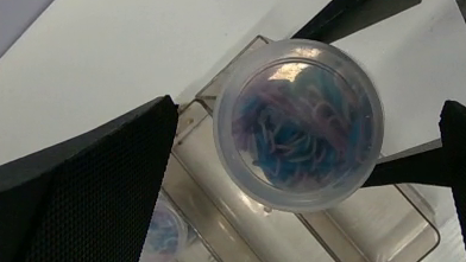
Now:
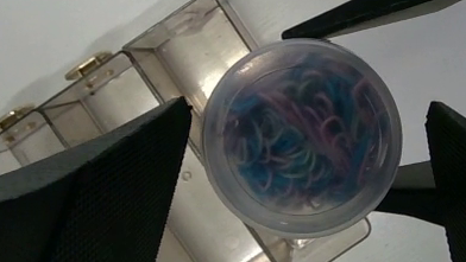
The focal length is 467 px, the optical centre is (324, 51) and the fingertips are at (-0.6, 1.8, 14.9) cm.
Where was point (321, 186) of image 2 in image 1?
[327, 167]
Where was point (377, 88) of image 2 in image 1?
[357, 73]
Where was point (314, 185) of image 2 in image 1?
[319, 166]
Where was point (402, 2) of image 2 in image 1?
out of view
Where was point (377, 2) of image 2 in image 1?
[347, 0]
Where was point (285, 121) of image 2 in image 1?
[284, 113]
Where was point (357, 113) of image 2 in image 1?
[344, 97]
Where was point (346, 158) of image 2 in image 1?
[343, 138]
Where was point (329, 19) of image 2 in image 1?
[315, 23]
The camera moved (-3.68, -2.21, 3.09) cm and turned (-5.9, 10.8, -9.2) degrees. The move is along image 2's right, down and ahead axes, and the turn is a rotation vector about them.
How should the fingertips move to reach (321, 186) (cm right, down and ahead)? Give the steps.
Same point in image 1: (327, 167)
Lens distortion: small
With the camera's turn undone = (327, 167) rotated by (5.9, -10.8, 9.2) degrees = (224, 111)
Parallax in x = 224 - 321 = -97 px
Pixels from centre = 224 - 324 = -100 px
Depth = (focal length · move right - pixels from centre · move ahead) / parallax = (467 · (-3.68) - (-100) · 3.09) / (-97) = (-1718.56 - (-309)) / (-97) = -1409.56 / (-97) = 14.5 cm
Right of the camera = (x - centre x) · depth / focal length = (321 - 324) · 14.5 / 467 = -0.1 cm
Down from the camera = (y - centre y) · depth / focal length = (186 - 51) · 14.5 / 467 = 4.2 cm
Offset = (right, down, depth) - fingertips = (-0.1, 4.2, 14.5) - (-0.6, 1.8, 14.9) = (0.5, 2.4, -0.4) cm
Between the fingers? maybe
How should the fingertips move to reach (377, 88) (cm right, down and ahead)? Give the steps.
Same point in image 1: (357, 73)
Lens distortion: small
With the camera's turn undone = (357, 73) rotated by (5.9, -10.8, 9.2) degrees = (269, 23)
Parallax in x = 269 - 377 = -108 px
Pixels from centre = 269 - 324 = -55 px
Depth = (focal length · move right - pixels from centre · move ahead) / parallax = (467 · (-3.68) - (-55) · 3.09) / (-108) = (-1718.56 - (-169.95)) / (-108) = -1548.61 / (-108) = 14.3 cm
Right of the camera = (x - centre x) · depth / focal length = (377 - 324) · 14.3 / 467 = 1.6 cm
Down from the camera = (y - centre y) · depth / focal length = (88 - 51) · 14.3 / 467 = 1.1 cm
Offset = (right, down, depth) - fingertips = (1.6, 1.1, 14.3) - (-0.6, 1.8, 14.9) = (2.2, -0.7, -0.6) cm
Between the fingers? maybe
